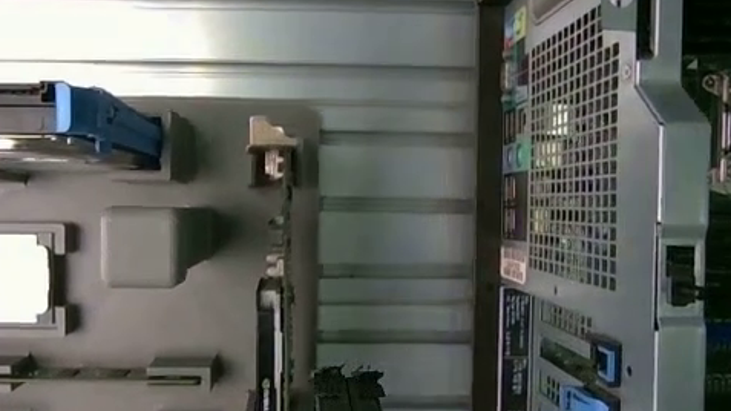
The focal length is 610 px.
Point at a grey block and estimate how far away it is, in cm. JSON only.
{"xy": [152, 244], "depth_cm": 21.6}
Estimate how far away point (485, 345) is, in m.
0.350
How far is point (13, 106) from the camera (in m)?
0.205
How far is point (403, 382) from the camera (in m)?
0.366
